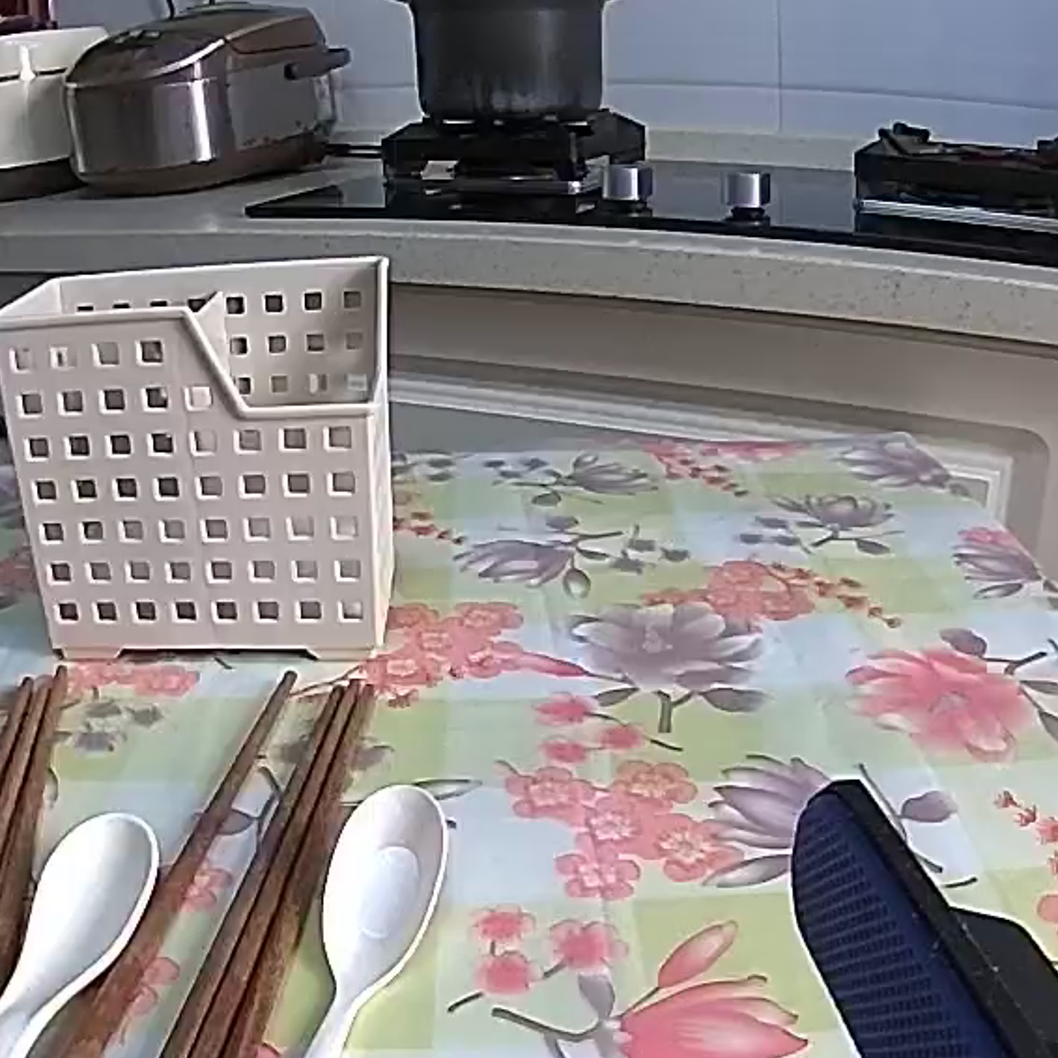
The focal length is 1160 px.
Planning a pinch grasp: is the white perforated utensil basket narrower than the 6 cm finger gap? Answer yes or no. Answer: no
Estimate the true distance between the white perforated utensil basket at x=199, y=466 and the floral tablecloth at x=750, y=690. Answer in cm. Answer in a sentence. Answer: The Euclidean distance from the white perforated utensil basket to the floral tablecloth measures 22.7 cm.
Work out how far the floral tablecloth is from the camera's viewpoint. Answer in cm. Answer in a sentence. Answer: From the lens, the floral tablecloth is about 42.3 cm away.
